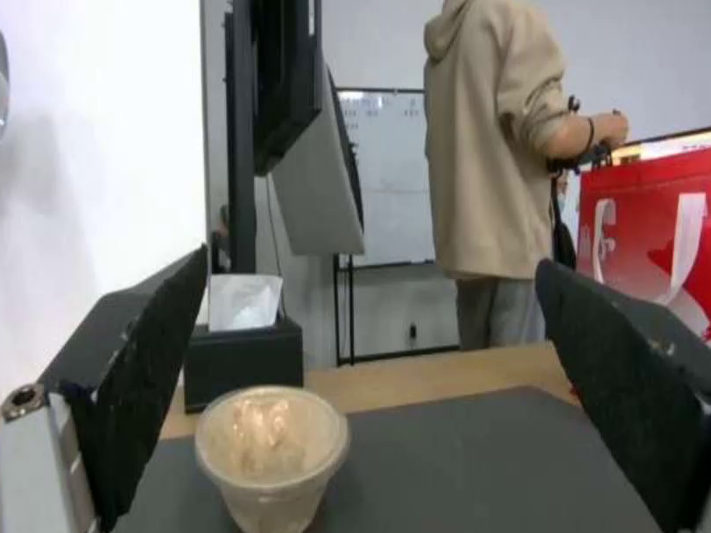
Relative to pixel 363,98, pixel 654,66 is further back by 71 cm.
The distance from the camera to pixel 311,280 exceeds that to pixel 307,517 by 285 cm.
Pixel 87,116 appears at a camera distance of 77 cm.
The actual distance between pixel 307,517 and pixel 311,280 is close to 287 cm.
The distance between the lens and pixel 133,250 is 81 cm.
distance from pixel 363,98 to pixel 133,250 is roughly 241 cm
